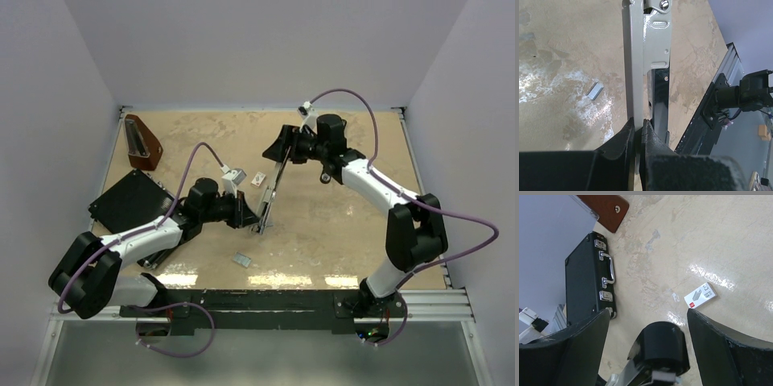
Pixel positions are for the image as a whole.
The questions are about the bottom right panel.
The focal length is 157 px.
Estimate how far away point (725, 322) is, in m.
0.269
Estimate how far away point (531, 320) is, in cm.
18.7
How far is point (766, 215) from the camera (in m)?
0.251
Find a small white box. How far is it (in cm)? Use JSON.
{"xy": [700, 296], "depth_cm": 28.8}
